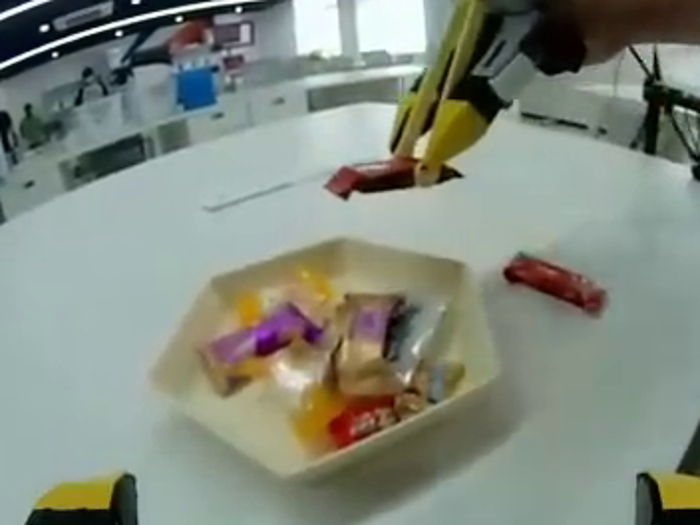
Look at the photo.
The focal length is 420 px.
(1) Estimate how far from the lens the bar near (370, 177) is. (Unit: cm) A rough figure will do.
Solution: 26 cm
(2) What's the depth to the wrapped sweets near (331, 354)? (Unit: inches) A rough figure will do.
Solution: 9 in
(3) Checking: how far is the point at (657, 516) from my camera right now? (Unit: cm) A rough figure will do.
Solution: 6 cm
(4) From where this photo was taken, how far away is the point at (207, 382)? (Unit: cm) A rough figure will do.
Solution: 25 cm
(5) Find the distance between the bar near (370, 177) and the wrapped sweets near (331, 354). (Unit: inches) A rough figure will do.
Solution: 4 in
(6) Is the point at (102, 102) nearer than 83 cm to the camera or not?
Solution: no
